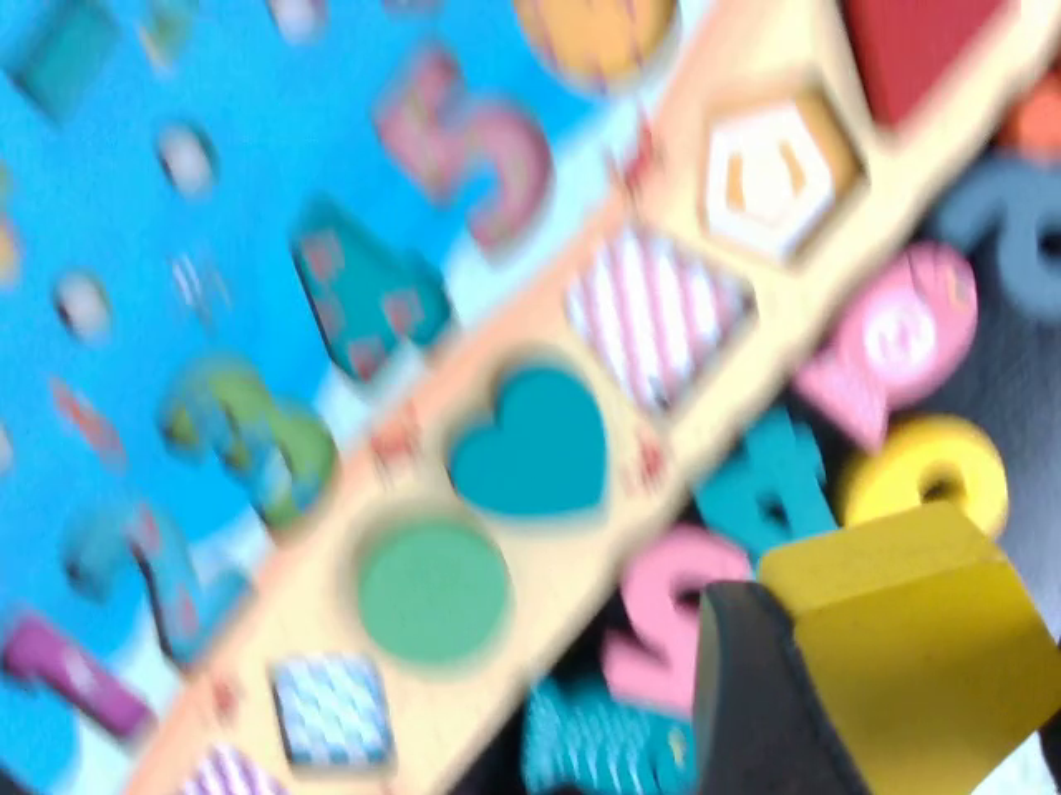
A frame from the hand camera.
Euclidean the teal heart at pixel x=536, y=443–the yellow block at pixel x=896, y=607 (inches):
4.5
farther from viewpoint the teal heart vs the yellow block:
teal heart
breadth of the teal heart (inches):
1.2
